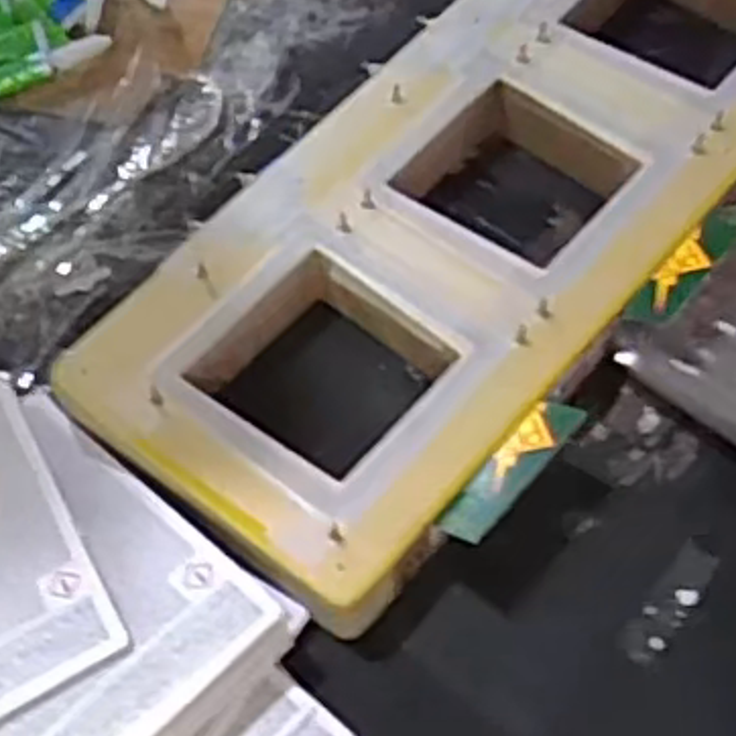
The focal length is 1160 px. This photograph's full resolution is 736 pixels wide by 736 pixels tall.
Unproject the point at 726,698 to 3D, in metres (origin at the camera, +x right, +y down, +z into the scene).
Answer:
(0.137, 0.126, 0.447)

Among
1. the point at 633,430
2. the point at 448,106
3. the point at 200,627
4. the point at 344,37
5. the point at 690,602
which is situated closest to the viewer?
the point at 200,627

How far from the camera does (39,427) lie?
500mm

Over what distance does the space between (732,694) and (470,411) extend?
147 mm

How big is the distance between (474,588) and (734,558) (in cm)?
10.6

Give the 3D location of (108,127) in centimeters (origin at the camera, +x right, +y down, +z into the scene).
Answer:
(-13.5, -12.5, 60.7)

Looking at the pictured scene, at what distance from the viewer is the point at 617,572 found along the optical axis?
47.0 cm

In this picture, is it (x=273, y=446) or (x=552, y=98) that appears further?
(x=552, y=98)

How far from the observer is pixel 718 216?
52.2 cm

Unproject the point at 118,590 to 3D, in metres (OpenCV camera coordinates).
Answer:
(-0.094, 0.084, 0.429)

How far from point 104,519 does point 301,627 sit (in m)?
0.089

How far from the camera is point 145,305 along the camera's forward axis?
0.502 m

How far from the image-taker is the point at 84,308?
1.800 ft

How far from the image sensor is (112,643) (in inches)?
16.35

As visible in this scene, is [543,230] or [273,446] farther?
[543,230]

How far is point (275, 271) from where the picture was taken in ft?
1.680

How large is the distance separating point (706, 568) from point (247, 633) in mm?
188

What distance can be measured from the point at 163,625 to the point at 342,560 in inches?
2.80

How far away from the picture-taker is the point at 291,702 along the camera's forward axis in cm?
43.4

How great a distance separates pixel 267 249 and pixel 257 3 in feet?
0.683

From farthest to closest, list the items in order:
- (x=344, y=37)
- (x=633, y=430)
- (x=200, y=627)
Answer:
(x=344, y=37), (x=633, y=430), (x=200, y=627)

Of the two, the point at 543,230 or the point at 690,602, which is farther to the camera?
the point at 543,230

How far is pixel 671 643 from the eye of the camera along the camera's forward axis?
45.6 centimetres
